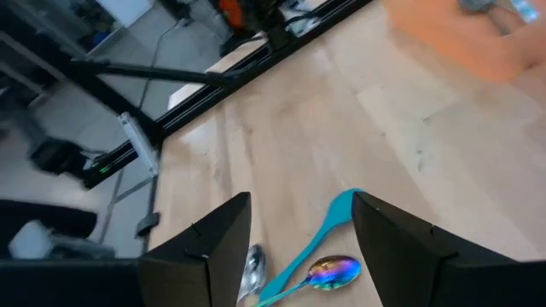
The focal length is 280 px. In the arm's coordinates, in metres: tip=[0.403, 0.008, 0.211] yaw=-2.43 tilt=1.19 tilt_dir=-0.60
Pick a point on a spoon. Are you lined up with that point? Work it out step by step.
Spoon: pixel (334, 271)
Where the gripper would land, going straight down: below the image
Gap right in the image ≈ -0.061 m
Gap up in the image ≈ 0.044 m
Image right, in the arm's axes = (cos(yaw), sin(yaw)) = (cos(-2.43), sin(-2.43)) = (-0.757, -0.653)
Image up, in the arm's axes = (-sin(yaw), cos(yaw)) = (0.653, -0.757)
Move = gap right × image right + gap up × image up = -0.061 × (-0.757, -0.653) + 0.044 × (0.653, -0.757) = (0.075, 0.007) m
Target = tip + move = (0.403, 0.008) + (0.075, 0.007) = (0.478, 0.015) m
Length of the move = √(0.075² + 0.007²) = 0.075 m
Lined up (within 0.02 m)? 0.075 ≥ 0.02, so no
